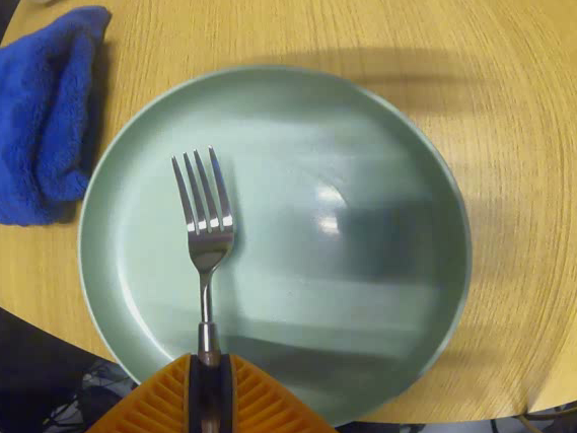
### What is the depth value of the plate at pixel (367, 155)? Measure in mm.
It's roughly 152 mm from the lens.

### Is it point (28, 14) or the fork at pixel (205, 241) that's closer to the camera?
Going with the fork at pixel (205, 241).

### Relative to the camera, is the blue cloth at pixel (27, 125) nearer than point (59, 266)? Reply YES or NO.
YES.

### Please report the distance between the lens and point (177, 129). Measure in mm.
The depth is 176 mm.

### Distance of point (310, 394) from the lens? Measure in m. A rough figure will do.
It's roughly 0.15 m from the lens.

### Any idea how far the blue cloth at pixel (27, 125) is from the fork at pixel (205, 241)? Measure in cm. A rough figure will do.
I get 14 cm.

